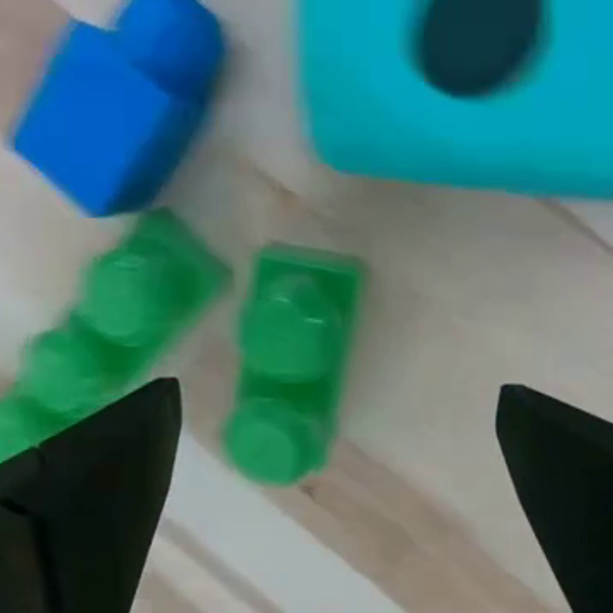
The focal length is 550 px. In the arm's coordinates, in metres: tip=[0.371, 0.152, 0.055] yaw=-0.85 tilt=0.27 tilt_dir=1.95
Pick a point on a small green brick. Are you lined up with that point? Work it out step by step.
Small green brick: at (297, 324)
Spot straight below the gripper: (375, 316)
Offset right in the picture ≈ -0.015 m
Offset up in the picture ≈ 0.007 m
Picture right, in the arm's axes = (cos(yaw), sin(yaw)) = (cos(-0.85), sin(-0.85)) = (0.660, -0.751)
Picture up, in the arm's axes = (-sin(yaw), cos(yaw)) = (0.751, 0.660)
Move = offset right × picture right + offset up × picture up = -0.015 × (0.660, -0.751) + 0.007 × (0.751, 0.660) = (-0.005, 0.016) m
Target = tip + move = (0.371, 0.152) + (-0.005, 0.016) = (0.366, 0.168) m
Distance to move = √((-0.005)² + 0.016²) = 0.017 m
Lined up (within 0.02 m)? 0.017 < 0.02, so yes
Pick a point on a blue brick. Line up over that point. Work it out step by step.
Blue brick: at (108, 126)
Spot straight below the gripper: (375, 316)
Offset right in the picture ≈ -0.064 m
Offset up in the picture ≈ 0.054 m
Picture right, in the arm's axes = (cos(yaw), sin(yaw)) = (cos(-0.85), sin(-0.85)) = (0.660, -0.751)
Picture up, in the arm's axes = (-sin(yaw), cos(yaw)) = (0.751, 0.660)
Move = offset right × picture right + offset up × picture up = -0.064 × (0.660, -0.751) + 0.054 × (0.751, 0.660) = (-0.002, 0.084) m
Target = tip + move = (0.371, 0.152) + (-0.002, 0.084) = (0.369, 0.236) m
Distance to move = √((-0.002)² + 0.084²) = 0.084 m
Lined up to begin with (within 0.02 m)? 0.084 ≥ 0.02, so no
